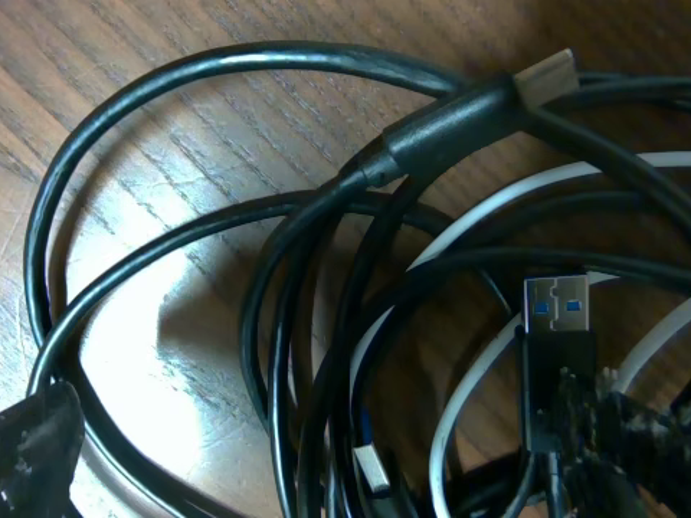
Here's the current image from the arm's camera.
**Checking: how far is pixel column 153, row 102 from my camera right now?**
approximately 10.4 cm

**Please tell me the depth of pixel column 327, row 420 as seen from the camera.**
approximately 10.9 cm

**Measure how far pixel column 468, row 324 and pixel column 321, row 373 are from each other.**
approximately 3.7 cm

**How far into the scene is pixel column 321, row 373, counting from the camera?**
approximately 10.6 cm

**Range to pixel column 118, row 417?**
approximately 11.9 cm

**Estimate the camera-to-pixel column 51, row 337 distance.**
approximately 11.1 cm

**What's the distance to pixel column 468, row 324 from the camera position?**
approximately 11.4 cm

